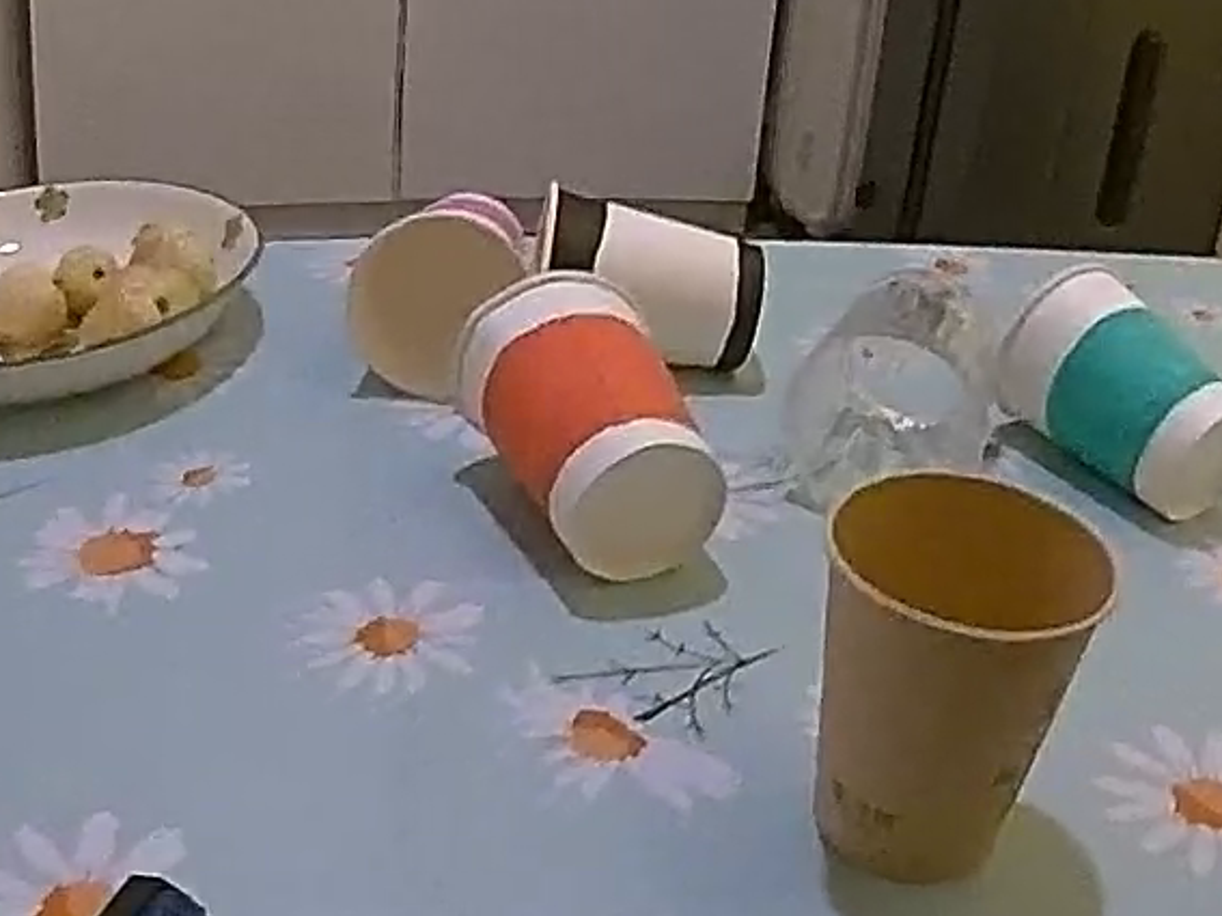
To carry something from the orange-banded cup located at (x=574, y=395) over to the brown paper cup located at (x=957, y=669), which direction in the camera image does the arm travel, left or right?
Answer:
right
Which fits the blank to make this false, closer to or farther from: 'the brown paper cup located at (x=957, y=669) is ___ the camera than the teal-banded cup located at (x=1100, y=367)'?
Answer:
farther from
In Hebrew reading order, which of the orange-banded cup located at (x=574, y=395) or the teal-banded cup located at (x=1100, y=367) would be read last?
Answer:
the orange-banded cup
Moving straight from the camera at a steady speed, which of the brown paper cup located at (x=957, y=669) or the orange-banded cup located at (x=574, y=395) would be reached later?
Answer:
the orange-banded cup
